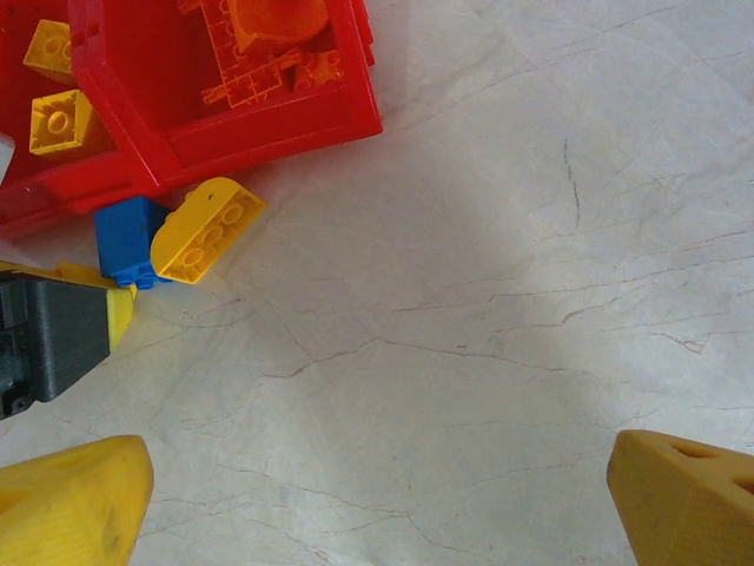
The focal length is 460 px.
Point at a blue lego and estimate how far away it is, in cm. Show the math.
Position in the image: (130, 224)
Edge pixels: (119, 286), (136, 196)
Span in the image = sqrt((136 - 119)**2 + (286 - 196)**2) = 92 px
True span ~ 4.9 cm
Distance = focal length * true span / span in the image = 460 * 4.9 / 92 = 24.5 cm
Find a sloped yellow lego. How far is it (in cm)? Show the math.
Position in the image: (216, 212)
Edge pixels: (158, 275), (241, 186)
Span in the image = sqrt((241 - 158)**2 + (275 - 186)**2) = 122 px
True span ~ 6.3 cm
Distance = focal length * true span / span in the image = 460 * 6.3 / 122 = 23.8 cm
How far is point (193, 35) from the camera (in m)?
0.276
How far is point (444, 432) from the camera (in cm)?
22.3
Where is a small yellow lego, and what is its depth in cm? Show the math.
Position in the image: (66, 126)
Edge pixels: (58, 94), (73, 156)
Span in the image = sqrt((73 - 58)**2 + (156 - 94)**2) = 64 px
True span ~ 3.7 cm
Distance = focal length * true span / span in the image = 460 * 3.7 / 64 = 26.6 cm
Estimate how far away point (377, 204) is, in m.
0.249
